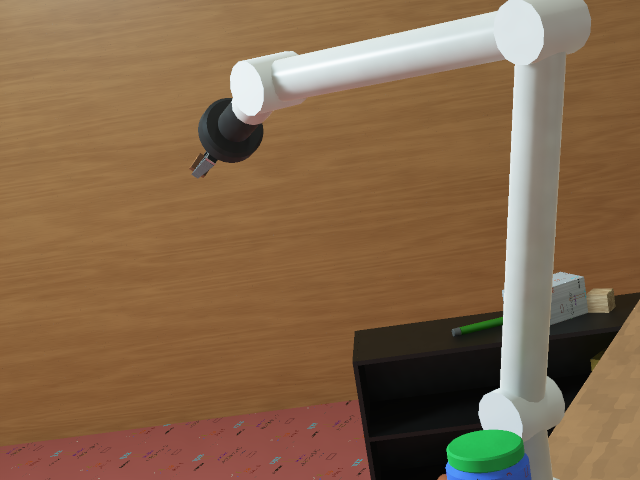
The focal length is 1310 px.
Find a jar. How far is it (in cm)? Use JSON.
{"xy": [487, 457], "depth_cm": 121.1}
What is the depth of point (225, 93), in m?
4.190
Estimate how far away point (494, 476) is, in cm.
121.2
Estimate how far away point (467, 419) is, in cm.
241.6
